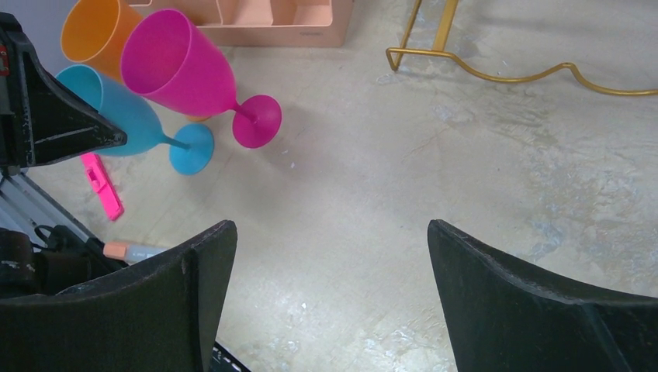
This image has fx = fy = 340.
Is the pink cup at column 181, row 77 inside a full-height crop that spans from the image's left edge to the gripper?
yes
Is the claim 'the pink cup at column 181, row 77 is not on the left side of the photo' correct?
no
